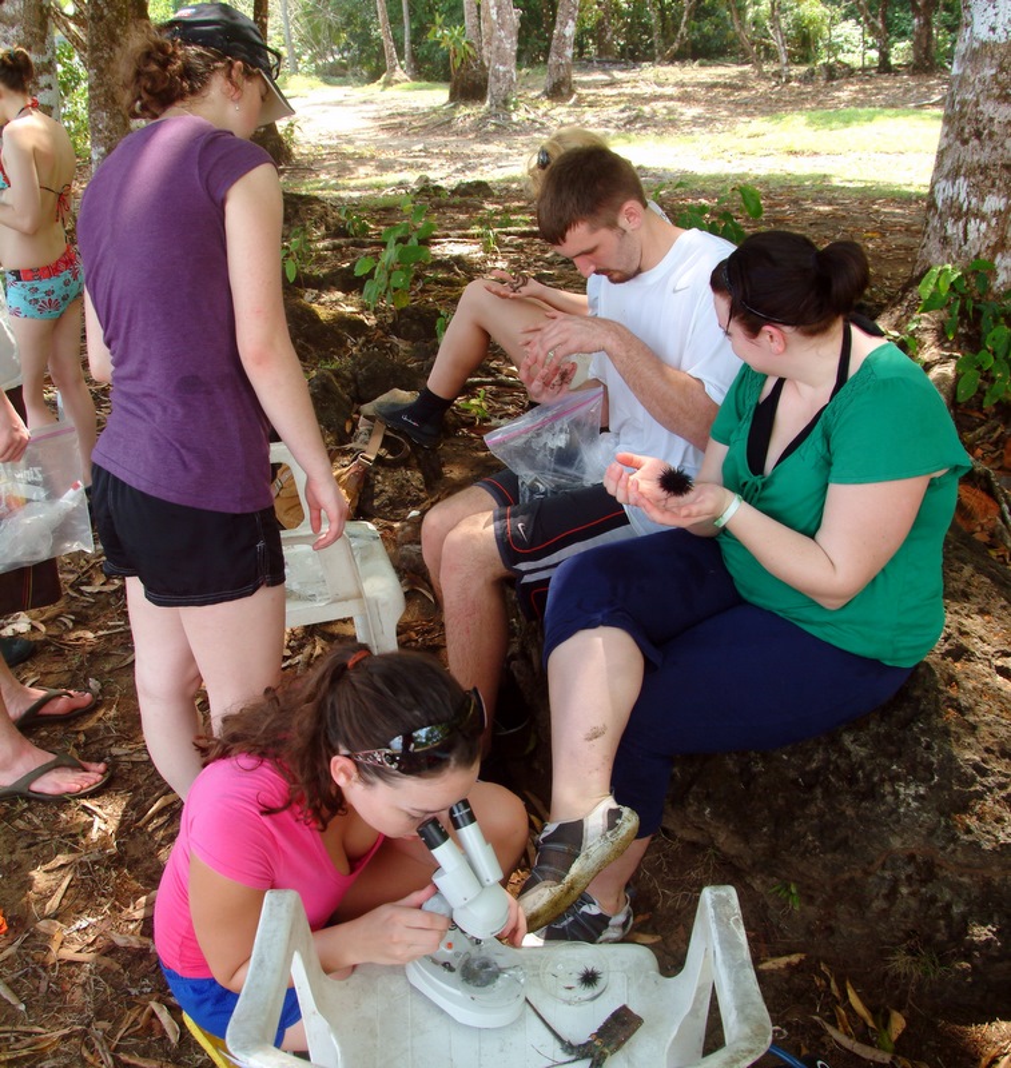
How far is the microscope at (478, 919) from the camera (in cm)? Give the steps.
Endpoints: (458, 802), (496, 1029)
True size ~ 36.7 cm
Size in the image = sqrt((496 - 458)**2 + (1029 - 802)**2) = 230 px
Focal length ~ 970 px
Distance from the camera = focal length * true size / size in the image = 970 * 36.7 / 230 = 154.8 cm
